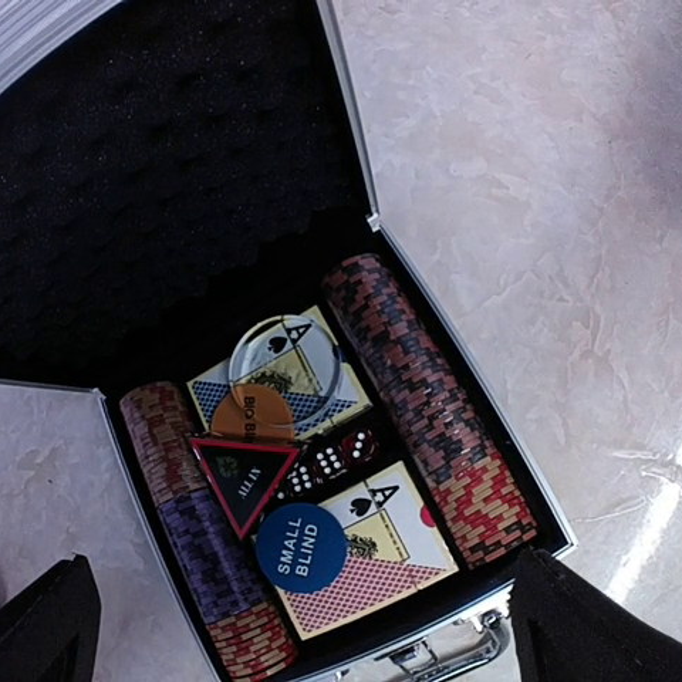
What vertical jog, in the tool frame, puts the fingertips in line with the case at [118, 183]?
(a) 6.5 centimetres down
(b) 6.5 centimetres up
b

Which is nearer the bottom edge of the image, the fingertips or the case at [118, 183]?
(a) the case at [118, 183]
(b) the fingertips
b

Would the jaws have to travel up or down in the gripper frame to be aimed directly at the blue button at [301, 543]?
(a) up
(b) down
b

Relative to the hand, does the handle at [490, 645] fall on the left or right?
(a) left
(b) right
b

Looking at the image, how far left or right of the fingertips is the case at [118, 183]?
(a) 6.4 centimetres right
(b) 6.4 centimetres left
b

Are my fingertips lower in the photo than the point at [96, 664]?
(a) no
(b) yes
a

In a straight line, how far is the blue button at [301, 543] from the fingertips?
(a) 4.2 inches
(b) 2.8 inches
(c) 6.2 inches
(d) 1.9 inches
c

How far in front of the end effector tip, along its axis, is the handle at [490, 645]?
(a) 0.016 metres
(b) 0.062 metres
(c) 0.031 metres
b

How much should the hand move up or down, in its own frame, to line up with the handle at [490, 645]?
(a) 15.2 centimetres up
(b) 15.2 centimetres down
b

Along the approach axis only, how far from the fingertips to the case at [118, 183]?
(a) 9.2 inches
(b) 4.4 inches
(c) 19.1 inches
b

